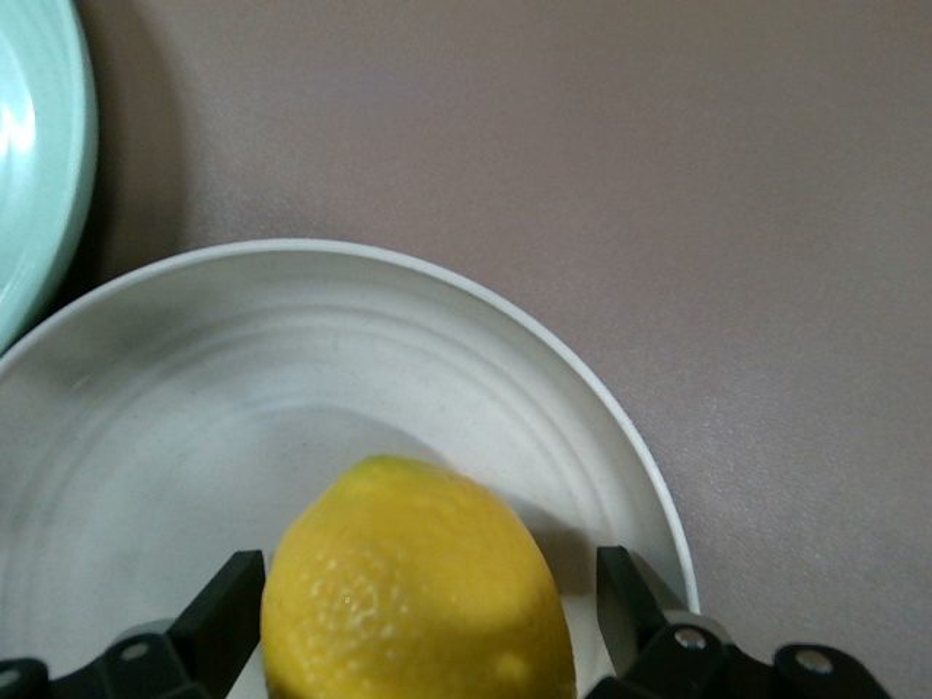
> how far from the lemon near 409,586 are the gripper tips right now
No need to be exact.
roughly 0.07 metres
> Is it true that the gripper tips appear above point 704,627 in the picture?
yes
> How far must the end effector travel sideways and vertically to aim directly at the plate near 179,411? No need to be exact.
0.07 metres to the left, 0.04 metres up
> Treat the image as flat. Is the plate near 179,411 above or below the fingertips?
above
